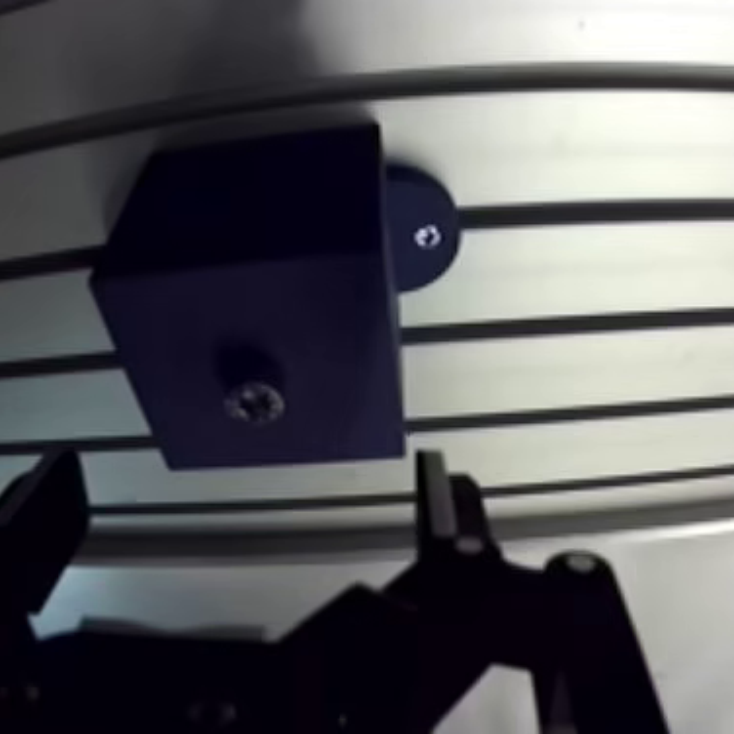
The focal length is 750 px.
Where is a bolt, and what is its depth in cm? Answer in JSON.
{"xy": [252, 403], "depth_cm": 19.7}
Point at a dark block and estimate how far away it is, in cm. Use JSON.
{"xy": [243, 289], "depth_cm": 17.9}
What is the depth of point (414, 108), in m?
0.217
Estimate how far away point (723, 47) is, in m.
0.196
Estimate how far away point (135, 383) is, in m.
0.200
